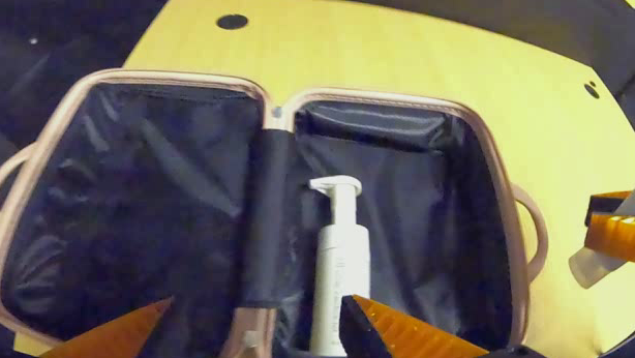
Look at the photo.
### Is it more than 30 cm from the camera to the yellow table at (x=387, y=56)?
yes

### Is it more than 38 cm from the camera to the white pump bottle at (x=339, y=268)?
no

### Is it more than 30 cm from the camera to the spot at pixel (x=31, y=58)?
yes

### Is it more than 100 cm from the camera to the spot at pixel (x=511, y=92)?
no

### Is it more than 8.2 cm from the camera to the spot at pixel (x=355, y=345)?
yes

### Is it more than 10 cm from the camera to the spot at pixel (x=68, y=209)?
yes

